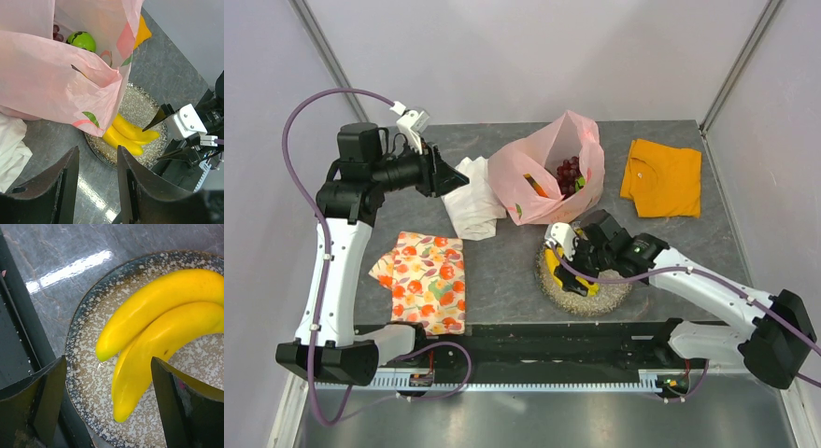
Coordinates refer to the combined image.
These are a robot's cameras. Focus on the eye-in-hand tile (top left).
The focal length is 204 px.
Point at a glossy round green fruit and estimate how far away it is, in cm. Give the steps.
Location: (81, 40)
Endpoints: (70, 35), (95, 44)
Size in pixels = √((95 − 70)² + (44 − 35)²) = 27 px
True size ≈ 6.8 cm
Distance from the camera = focal length × true size / size in pixels = 204 × 6.8 / 27 = 51.4 cm
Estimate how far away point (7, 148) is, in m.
0.396
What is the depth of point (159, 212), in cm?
4.7
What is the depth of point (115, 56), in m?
0.450
